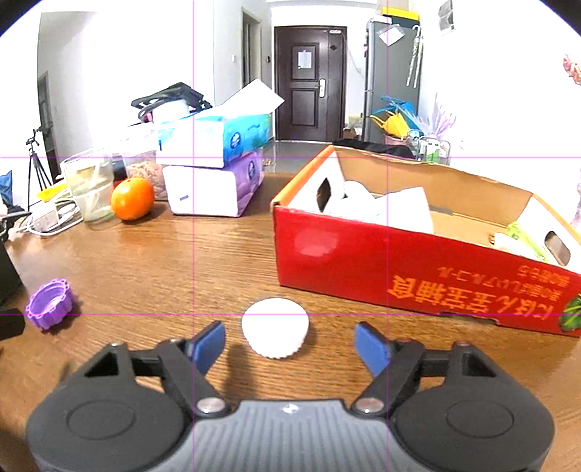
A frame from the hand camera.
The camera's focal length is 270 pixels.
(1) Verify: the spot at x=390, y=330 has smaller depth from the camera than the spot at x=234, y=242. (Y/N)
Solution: Y
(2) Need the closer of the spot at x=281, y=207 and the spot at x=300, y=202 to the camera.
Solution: The spot at x=281, y=207
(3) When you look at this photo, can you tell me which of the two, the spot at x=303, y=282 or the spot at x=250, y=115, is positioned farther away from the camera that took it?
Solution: The spot at x=250, y=115
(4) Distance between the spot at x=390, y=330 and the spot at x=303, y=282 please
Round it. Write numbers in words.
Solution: Eight centimetres
